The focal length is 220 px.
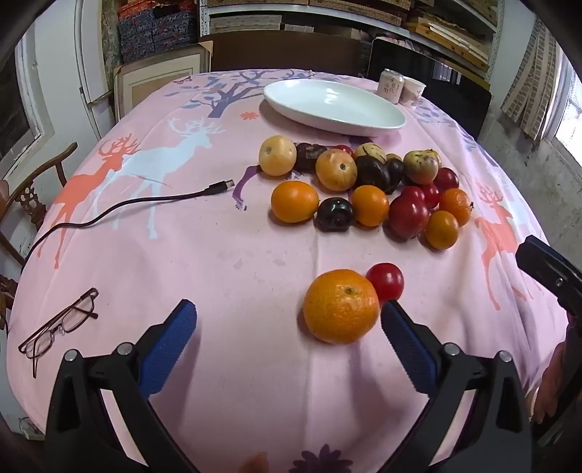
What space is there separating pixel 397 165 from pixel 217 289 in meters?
0.211

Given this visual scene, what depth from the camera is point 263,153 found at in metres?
0.217

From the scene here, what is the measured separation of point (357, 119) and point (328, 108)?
0.199 ft

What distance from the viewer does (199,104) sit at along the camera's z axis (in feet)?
1.175

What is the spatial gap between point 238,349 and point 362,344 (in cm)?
8.2

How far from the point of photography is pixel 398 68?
1.903 meters

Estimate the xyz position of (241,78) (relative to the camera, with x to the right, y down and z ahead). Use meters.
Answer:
(-0.123, -0.431, 0.476)

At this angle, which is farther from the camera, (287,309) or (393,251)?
(393,251)

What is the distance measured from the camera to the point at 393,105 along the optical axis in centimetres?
35.1

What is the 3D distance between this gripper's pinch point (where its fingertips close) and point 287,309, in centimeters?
2.3

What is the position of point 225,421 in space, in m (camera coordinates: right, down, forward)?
(-0.037, 0.110, 0.098)

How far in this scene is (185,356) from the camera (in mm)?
121

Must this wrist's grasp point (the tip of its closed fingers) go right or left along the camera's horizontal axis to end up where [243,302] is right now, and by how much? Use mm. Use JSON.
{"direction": "left", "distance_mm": 30}

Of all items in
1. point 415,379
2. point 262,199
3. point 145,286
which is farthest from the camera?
point 262,199

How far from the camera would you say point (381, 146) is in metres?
0.297

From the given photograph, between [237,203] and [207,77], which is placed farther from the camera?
[207,77]

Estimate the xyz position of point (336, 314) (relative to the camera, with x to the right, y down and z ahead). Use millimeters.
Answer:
(27, 41, 114)

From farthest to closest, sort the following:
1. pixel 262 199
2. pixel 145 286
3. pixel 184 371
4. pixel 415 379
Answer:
1. pixel 262 199
2. pixel 145 286
3. pixel 184 371
4. pixel 415 379

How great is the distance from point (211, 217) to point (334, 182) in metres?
0.121

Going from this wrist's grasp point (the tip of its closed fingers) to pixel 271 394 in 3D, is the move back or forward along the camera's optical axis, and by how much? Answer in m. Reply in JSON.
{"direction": "back", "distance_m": 0.018}

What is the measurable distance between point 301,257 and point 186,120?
31.1 cm

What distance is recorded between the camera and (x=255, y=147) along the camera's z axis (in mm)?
267

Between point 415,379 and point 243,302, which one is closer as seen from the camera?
point 415,379

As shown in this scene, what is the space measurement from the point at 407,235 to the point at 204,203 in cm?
19.1

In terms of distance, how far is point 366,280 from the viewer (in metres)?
0.128

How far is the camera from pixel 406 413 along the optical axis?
0.329ft

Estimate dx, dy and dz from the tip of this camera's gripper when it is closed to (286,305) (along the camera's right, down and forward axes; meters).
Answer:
(0.000, 0.011, 0.020)
